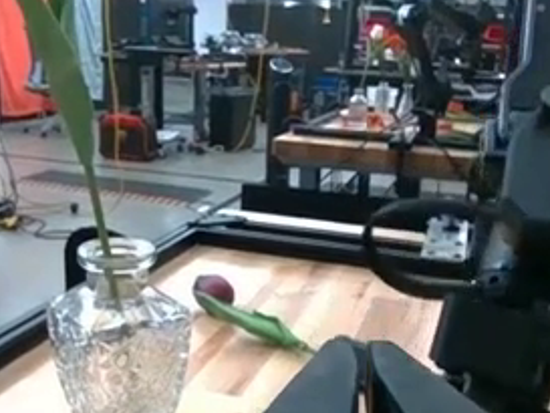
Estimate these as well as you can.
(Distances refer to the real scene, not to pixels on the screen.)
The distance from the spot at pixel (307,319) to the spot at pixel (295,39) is 4.38 m.
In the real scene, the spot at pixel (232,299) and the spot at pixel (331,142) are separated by 1.28 m, point to point.
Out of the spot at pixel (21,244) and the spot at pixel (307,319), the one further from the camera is the spot at pixel (21,244).
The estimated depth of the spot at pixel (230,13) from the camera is 4.89 m.
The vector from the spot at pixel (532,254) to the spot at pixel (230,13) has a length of 4.81 m.
